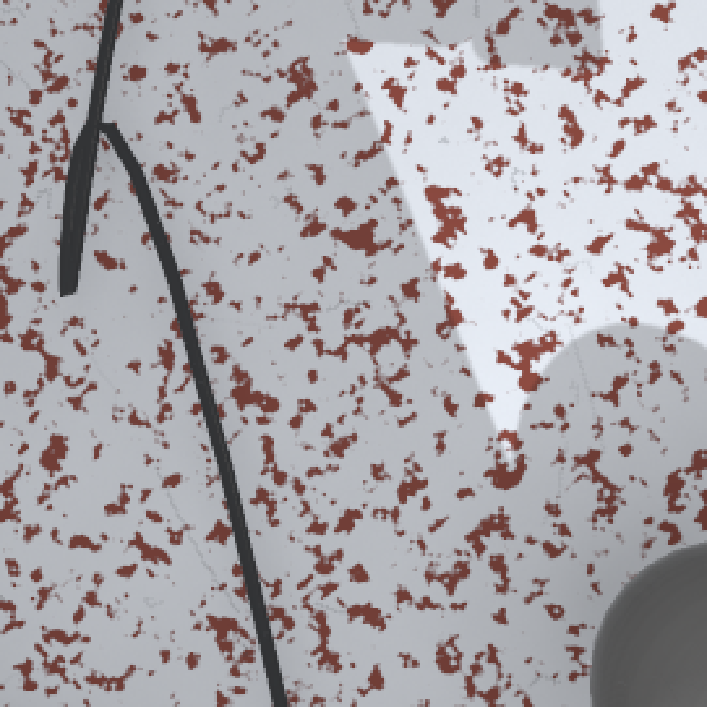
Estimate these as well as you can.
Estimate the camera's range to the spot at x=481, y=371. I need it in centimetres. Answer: 18.4 centimetres
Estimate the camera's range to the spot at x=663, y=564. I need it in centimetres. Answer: 15.9 centimetres
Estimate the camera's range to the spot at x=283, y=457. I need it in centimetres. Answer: 18.7 centimetres
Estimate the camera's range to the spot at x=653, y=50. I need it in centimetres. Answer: 17.9 centimetres
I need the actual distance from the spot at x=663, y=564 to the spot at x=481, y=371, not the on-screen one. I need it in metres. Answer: 0.052 metres
